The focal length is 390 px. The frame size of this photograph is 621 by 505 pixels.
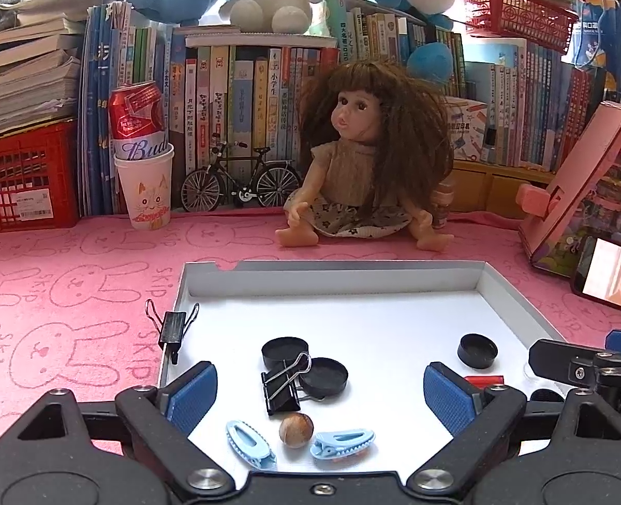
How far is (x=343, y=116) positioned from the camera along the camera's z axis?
0.43m

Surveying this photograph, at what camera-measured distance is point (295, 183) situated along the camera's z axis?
537mm

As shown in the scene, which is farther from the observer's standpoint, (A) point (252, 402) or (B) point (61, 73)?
(B) point (61, 73)

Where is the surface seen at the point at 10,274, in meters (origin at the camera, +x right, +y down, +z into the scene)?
(-0.338, 0.019, 0.338)

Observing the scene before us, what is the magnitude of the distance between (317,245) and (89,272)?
25.9cm

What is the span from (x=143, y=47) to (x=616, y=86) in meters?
0.82

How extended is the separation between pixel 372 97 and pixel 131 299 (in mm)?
328

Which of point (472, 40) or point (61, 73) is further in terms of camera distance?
point (472, 40)

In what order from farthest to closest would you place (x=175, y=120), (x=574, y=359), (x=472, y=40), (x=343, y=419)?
1. (x=472, y=40)
2. (x=175, y=120)
3. (x=343, y=419)
4. (x=574, y=359)

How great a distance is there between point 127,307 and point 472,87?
589 millimetres

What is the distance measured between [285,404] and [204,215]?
339mm

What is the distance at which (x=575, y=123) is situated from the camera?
58.7cm

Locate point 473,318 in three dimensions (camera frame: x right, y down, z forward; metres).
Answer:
(0.152, 0.060, 0.336)

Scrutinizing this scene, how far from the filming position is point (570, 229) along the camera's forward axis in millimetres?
411

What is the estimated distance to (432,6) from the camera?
1.700 ft

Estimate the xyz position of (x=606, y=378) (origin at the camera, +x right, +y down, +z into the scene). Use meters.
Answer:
(0.109, 0.045, 0.105)

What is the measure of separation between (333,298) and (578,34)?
75.1 cm

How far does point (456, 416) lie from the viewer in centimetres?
10.4

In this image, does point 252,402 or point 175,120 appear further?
point 175,120

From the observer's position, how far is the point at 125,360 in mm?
256

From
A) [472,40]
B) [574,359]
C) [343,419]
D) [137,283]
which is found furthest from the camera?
[472,40]

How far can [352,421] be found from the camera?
0.23 m

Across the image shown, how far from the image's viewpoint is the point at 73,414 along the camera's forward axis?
76 millimetres
